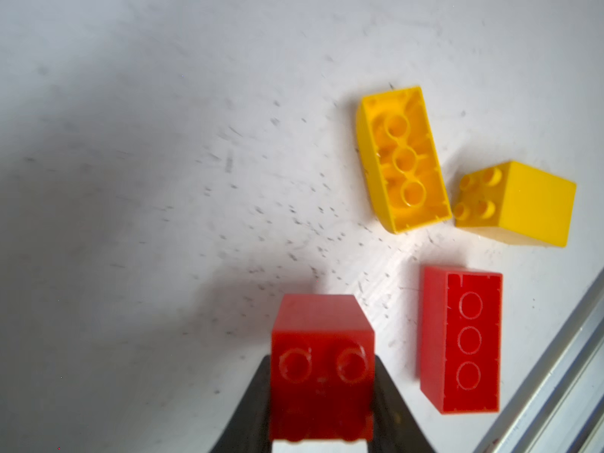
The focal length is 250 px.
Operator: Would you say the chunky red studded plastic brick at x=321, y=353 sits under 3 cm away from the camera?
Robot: no
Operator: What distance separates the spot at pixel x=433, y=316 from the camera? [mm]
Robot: 127 mm
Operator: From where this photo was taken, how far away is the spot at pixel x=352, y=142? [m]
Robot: 0.141 m
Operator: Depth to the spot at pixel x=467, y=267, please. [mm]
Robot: 144 mm
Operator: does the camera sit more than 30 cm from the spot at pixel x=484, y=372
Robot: no
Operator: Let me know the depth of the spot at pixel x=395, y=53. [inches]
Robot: 5.7 in
